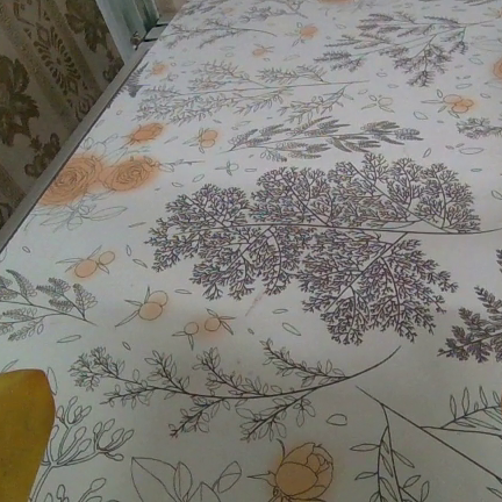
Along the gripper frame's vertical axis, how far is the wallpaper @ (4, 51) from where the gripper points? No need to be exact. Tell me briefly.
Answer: Go 4 cm up.
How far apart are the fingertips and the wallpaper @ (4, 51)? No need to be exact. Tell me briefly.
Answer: About 35 cm from the wallpaper @ (4, 51).
